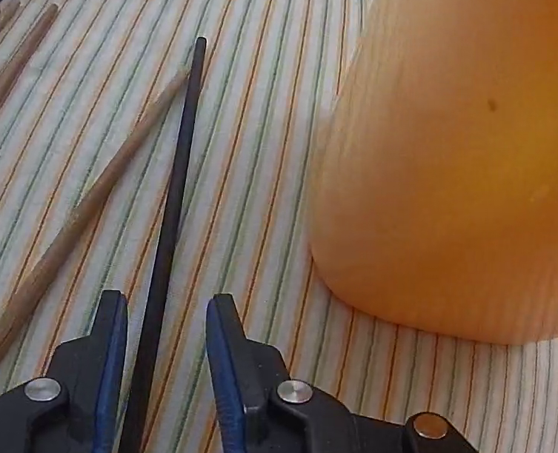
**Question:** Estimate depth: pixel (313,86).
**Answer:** Roughly 186 millimetres

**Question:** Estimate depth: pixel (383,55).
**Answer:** Roughly 90 millimetres

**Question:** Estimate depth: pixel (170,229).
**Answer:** Roughly 147 millimetres

